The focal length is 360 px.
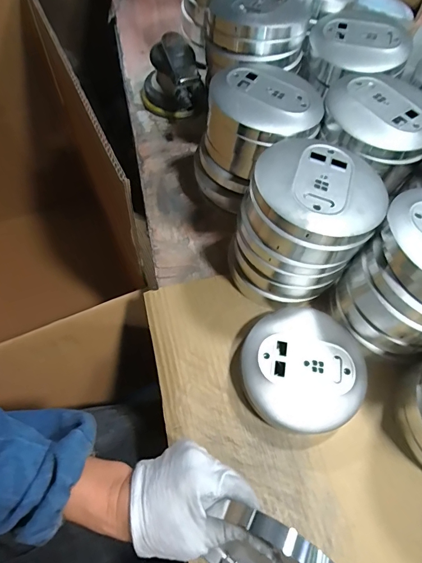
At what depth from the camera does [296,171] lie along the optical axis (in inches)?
14.08

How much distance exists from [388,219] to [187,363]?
0.263 metres

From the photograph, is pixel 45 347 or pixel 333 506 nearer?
pixel 333 506

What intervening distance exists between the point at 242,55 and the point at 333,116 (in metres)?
0.155

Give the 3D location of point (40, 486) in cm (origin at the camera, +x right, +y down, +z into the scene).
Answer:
(-13.0, 15.5, 27.2)

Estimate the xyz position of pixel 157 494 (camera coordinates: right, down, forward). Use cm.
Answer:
(-4.1, 16.3, 27.5)

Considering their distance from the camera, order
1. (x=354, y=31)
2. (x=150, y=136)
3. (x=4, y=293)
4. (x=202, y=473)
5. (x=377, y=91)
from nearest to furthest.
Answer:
(x=202, y=473), (x=377, y=91), (x=354, y=31), (x=150, y=136), (x=4, y=293)

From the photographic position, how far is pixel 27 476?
276 mm

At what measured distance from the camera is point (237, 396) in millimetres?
407

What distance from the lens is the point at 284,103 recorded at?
41.4 centimetres

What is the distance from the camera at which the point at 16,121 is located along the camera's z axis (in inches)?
28.47

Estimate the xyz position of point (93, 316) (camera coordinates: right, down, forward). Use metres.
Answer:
(-0.174, 0.052, 0.531)

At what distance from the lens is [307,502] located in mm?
361

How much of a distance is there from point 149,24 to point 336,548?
35.78 inches

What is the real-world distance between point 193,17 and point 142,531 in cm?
73.6

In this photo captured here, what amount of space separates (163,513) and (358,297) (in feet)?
0.954

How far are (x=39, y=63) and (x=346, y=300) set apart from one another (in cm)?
66.1

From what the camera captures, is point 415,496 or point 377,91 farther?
point 377,91

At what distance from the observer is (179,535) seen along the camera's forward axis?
266 millimetres

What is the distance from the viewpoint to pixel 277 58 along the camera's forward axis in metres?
0.482

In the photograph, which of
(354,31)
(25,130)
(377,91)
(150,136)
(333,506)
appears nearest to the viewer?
(333,506)

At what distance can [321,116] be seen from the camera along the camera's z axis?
0.415 metres

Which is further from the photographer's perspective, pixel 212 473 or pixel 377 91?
pixel 377 91
